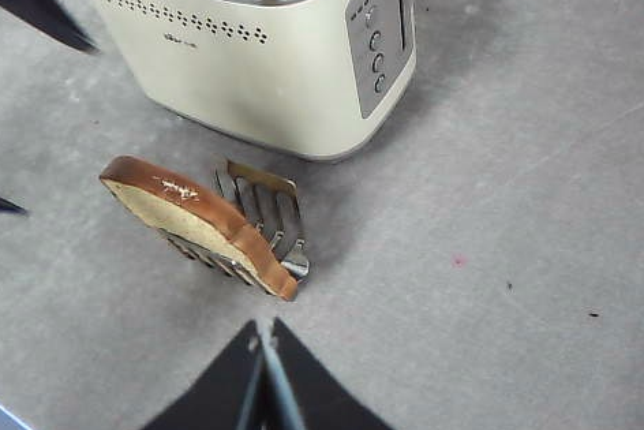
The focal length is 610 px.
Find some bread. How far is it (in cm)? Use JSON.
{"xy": [161, 197], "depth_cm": 33.2}
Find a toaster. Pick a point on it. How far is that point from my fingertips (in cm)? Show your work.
Where the fingertips would meet: at (269, 364), depth ≈ 12.3 cm
Toaster: at (255, 7), depth ≈ 37.9 cm
Forward = object depth - fingertip depth = 37.9 - 12.3 = 25.6 cm
Right of the fingertips ≈ -0.6 cm
Down from the fingertips ≈ -15.8 cm
Straight-line distance = sqrt(forward^2 + right^2 + down^2) = sqrt(25.6^2 + (-0.6)^2 + (-15.8)^2) = 30.1 cm
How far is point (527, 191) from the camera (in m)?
0.455
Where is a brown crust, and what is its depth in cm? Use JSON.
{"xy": [131, 171], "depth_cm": 34.3}
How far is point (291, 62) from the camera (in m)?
0.409
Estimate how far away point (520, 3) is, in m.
0.560
